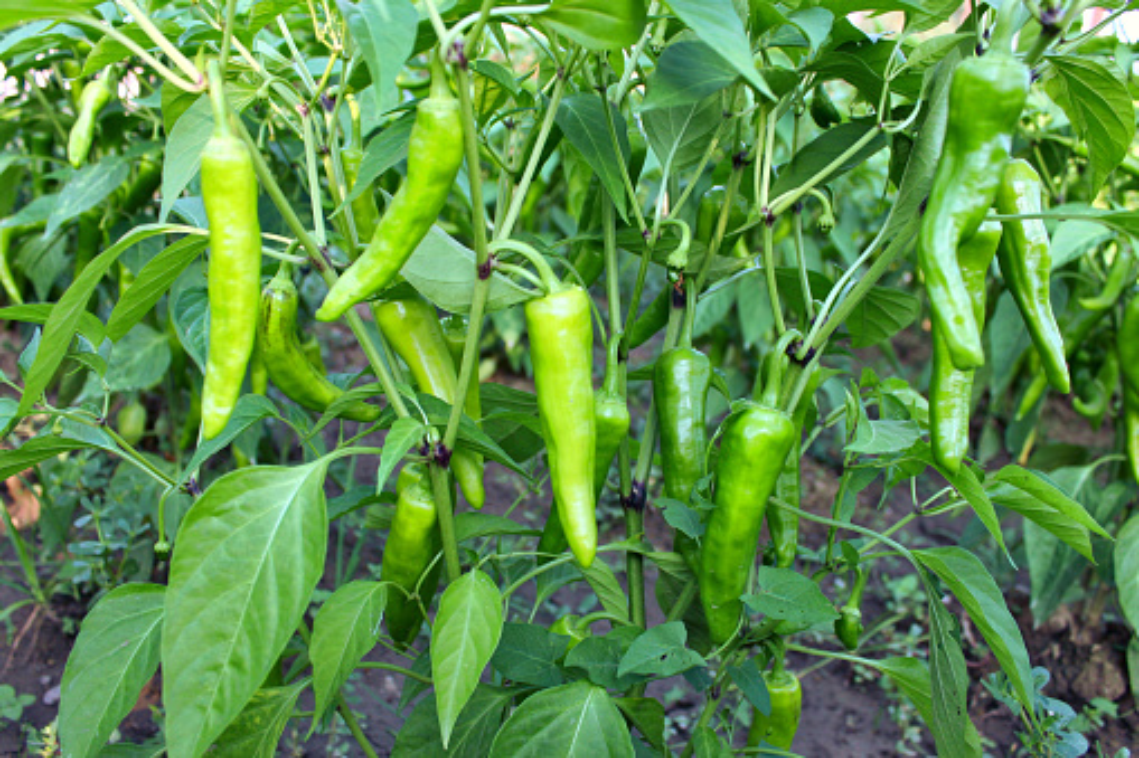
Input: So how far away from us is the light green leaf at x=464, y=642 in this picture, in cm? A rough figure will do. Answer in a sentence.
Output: The distance between the lens and the light green leaf at x=464, y=642 is 45 centimeters.
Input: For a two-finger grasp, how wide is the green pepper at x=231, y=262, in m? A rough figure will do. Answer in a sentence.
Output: The true width of the green pepper at x=231, y=262 is 0.02 meters.
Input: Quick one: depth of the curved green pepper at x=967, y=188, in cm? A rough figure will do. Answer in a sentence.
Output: Measured from the camera, the curved green pepper at x=967, y=188 is 41 centimeters away.
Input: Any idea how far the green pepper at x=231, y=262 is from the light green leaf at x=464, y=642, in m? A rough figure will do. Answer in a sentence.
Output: In the real scene, the green pepper at x=231, y=262 and the light green leaf at x=464, y=642 are separated by 0.17 meters, point to point.
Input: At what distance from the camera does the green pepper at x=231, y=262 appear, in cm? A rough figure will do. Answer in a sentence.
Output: Along the camera's viewing axis, the green pepper at x=231, y=262 is 41 centimeters out.
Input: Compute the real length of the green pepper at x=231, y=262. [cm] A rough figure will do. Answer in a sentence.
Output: At full length, the green pepper at x=231, y=262 measures close to 13 centimeters.
